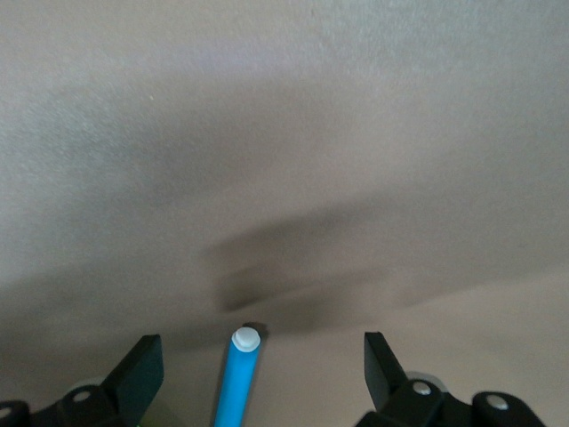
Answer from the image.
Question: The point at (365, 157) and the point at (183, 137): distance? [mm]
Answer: approximately 81mm

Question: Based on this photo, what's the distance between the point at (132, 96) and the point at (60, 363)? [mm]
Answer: approximately 162mm

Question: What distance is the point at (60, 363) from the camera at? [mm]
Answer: approximately 199mm

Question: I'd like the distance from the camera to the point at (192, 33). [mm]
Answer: approximately 134mm

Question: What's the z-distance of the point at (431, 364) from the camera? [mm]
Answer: approximately 199mm

